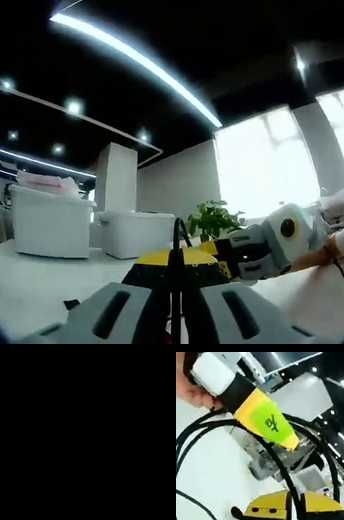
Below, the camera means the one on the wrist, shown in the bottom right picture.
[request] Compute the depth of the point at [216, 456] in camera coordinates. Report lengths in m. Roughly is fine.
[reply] Approximately 0.37 m.
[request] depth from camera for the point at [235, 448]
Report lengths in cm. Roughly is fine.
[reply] Approximately 52 cm.
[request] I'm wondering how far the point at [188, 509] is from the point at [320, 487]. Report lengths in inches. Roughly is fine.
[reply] Approximately 95 in.
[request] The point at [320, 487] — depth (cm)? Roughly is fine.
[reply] Approximately 231 cm.
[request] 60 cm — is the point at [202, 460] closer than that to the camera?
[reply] Yes.
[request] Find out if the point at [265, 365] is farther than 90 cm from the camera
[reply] No.
